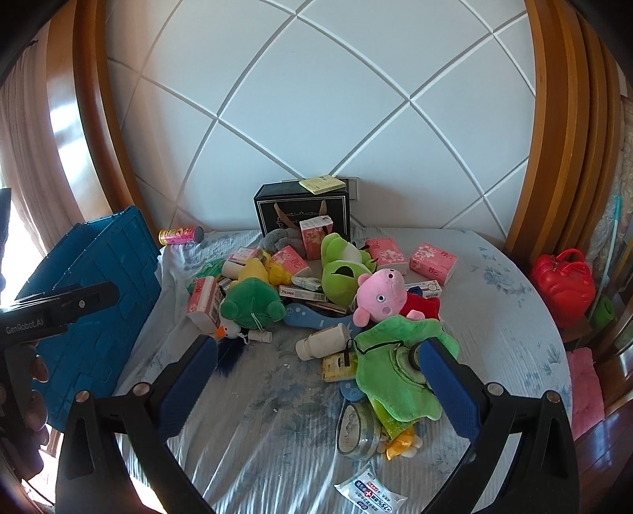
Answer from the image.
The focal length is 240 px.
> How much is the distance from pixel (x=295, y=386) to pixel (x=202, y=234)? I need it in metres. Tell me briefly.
Straight line: 0.707 m.
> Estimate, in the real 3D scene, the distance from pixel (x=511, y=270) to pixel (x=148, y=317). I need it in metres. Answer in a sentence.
The distance is about 1.142 m.
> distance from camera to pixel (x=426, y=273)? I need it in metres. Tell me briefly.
Estimated at 0.607 m.
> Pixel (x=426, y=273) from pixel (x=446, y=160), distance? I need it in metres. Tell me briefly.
Roughly 0.383 m in a straight line.
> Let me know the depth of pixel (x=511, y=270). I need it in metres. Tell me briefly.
Depth: 0.597 m.
